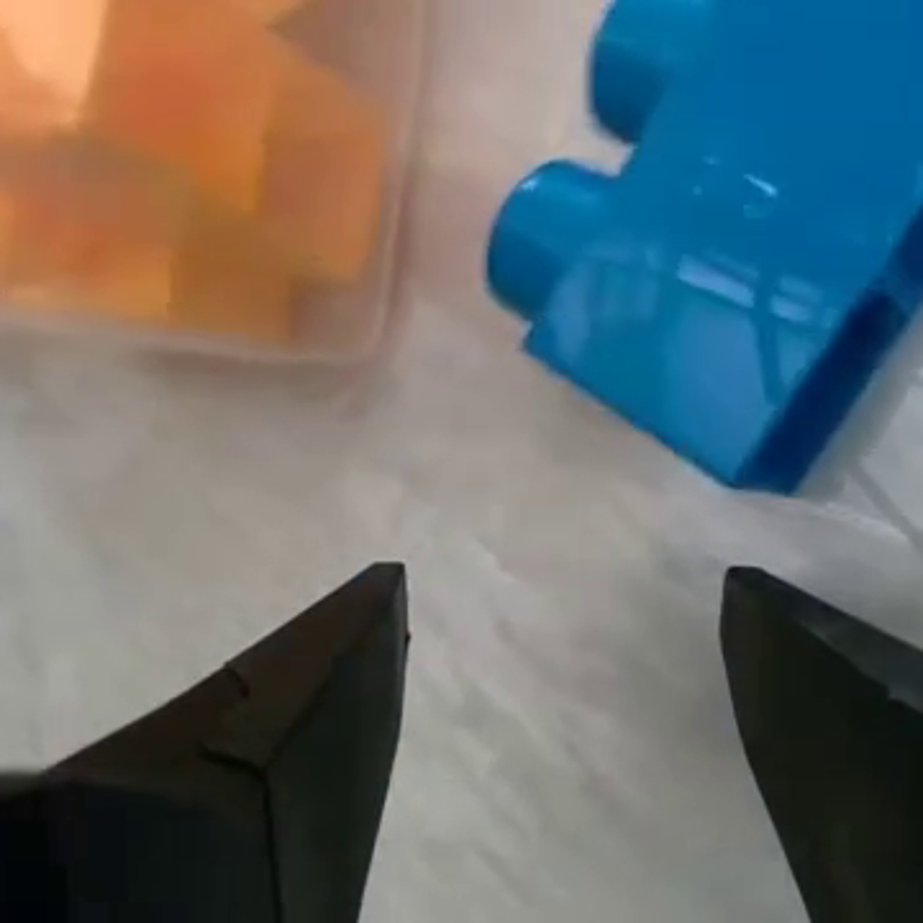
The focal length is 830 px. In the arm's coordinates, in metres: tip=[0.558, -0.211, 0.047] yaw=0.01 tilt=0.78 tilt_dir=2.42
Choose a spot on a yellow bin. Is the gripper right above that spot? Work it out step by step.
Yellow bin: at (65, 180)
Going straight down, the gripper lands at: (685, 595)
Error right in the picture ≈ -0.069 m
Error up in the picture ≈ 0.065 m
Picture right, in the arm's axes = (cos(yaw), sin(yaw)) = (cos(0.01), sin(0.01)) = (1.000, 0.010)
Picture up, in the arm's axes = (-sin(yaw), cos(yaw)) = (-0.010, 1.000)
Move = error right × picture right + error up × picture up = -0.069 × (1.000, 0.010) + 0.065 × (-0.010, 1.000) = (-0.070, 0.064) m
Goal = tip + move = (0.558, -0.211) + (-0.070, 0.064) = (0.488, -0.147) m
Length of the move = √((-0.070)² + 0.064²) = 0.095 m
Lined up (within 0.02 m)? 0.095 ≥ 0.02, so no
